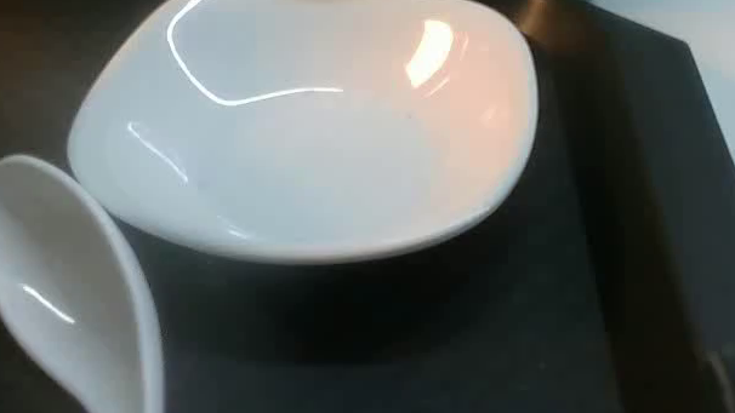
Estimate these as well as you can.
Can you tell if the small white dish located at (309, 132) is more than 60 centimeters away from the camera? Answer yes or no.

no

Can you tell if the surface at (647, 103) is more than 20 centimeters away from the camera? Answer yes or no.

yes

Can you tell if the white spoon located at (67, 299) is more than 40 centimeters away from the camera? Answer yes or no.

no

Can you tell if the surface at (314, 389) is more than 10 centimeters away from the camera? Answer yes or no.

yes

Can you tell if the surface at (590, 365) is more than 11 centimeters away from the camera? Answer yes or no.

yes

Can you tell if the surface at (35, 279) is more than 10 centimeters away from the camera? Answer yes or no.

yes

